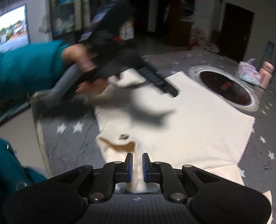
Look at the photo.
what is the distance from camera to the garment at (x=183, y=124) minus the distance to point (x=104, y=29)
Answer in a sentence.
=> The gap is 10.5 centimetres.
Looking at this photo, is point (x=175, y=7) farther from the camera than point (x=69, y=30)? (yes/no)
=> yes
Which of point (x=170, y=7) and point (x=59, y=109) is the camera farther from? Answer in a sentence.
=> Point (x=170, y=7) is farther.
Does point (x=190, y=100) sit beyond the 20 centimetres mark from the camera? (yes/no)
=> yes
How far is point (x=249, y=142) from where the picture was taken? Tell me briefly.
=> Maybe 23.6 centimetres.
